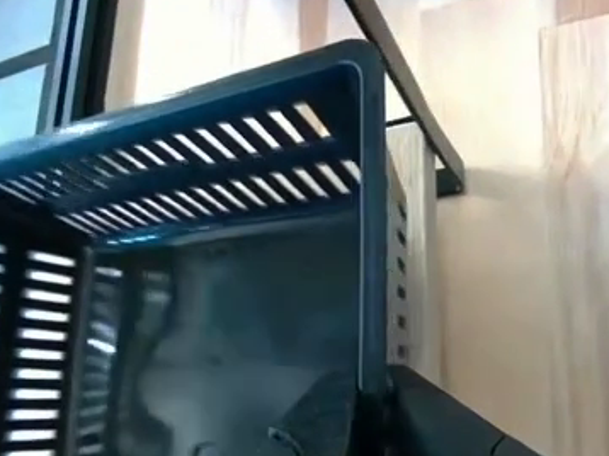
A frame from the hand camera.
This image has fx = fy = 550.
Prompt: How much does the wrist need to advance for the fingertips to be even with the black basket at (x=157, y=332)? Tell me briefly.
Response: 7.9 centimeters ahead.

Prompt: The black basket is on the left or the right of the end effector? Tell me briefly.
Response: Left.

